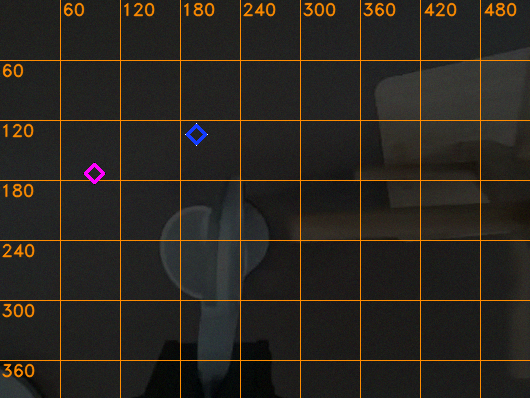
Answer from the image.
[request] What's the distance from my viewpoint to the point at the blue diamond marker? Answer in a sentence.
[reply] The depth of the point at the blue diamond marker is 52.2 cm.
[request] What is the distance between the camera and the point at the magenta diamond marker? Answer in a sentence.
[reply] Seen from the camera, the point at the magenta diamond marker lies at a depth of 57.5 cm.
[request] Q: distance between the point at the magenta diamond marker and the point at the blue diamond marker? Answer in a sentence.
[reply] Going straight from the point at the magenta diamond marker to the point at the blue diamond marker covers 15.5 cm.
